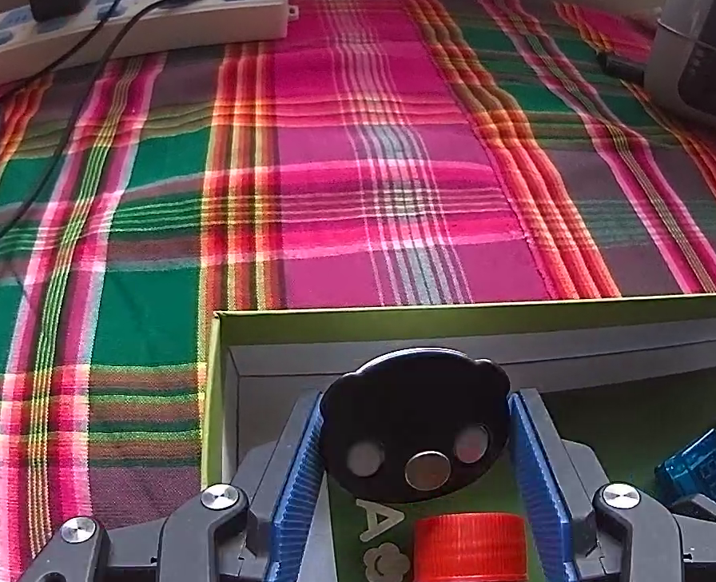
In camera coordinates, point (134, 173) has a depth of 0.193 m.
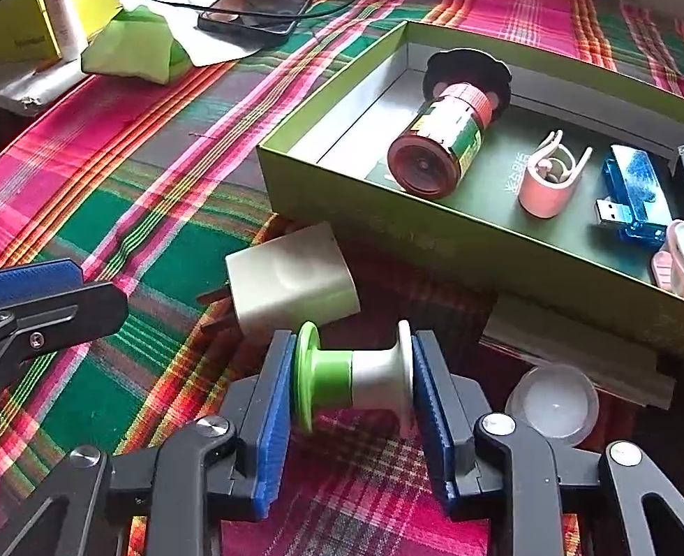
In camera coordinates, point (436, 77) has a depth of 0.203 m.
